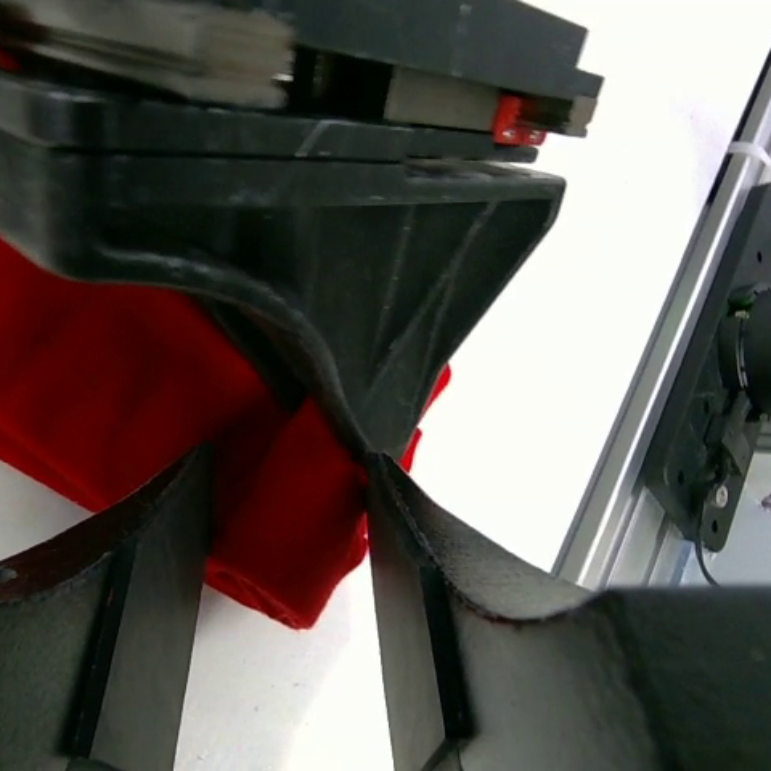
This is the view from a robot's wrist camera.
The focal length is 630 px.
lateral correction for the red knit sock near [44, 355] ... Left
tool tip to the red knit sock near [44, 355] along axis ... 9 mm
